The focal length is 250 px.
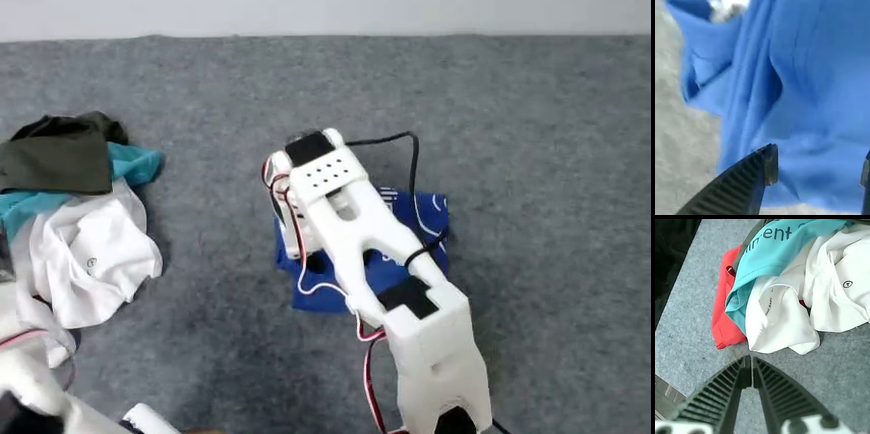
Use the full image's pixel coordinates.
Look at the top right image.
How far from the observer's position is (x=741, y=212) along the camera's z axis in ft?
0.286

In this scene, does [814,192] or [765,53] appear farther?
[814,192]

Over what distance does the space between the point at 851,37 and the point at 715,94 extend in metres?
0.074

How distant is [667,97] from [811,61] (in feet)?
0.271

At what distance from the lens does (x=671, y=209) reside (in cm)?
21.4

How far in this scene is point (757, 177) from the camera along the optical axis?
0.108m

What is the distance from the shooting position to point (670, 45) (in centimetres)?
13.3

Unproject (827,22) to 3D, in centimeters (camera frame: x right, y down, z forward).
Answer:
(3.1, -4.0, 12.0)

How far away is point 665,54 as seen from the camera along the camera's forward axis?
0.136 meters

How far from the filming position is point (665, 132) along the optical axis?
16.6 centimetres

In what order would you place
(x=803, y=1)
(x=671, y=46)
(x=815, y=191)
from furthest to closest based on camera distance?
(x=815, y=191) → (x=671, y=46) → (x=803, y=1)

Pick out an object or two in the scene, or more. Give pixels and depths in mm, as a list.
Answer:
- blue shirt (835,77): 136 mm

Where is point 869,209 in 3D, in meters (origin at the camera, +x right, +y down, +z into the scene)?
(0.036, 0.034, 0.081)

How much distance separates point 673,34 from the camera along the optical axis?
129 mm

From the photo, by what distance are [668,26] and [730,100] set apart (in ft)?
0.146

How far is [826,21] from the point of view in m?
0.119

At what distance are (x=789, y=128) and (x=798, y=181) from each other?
0.055m

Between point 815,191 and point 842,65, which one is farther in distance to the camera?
point 815,191
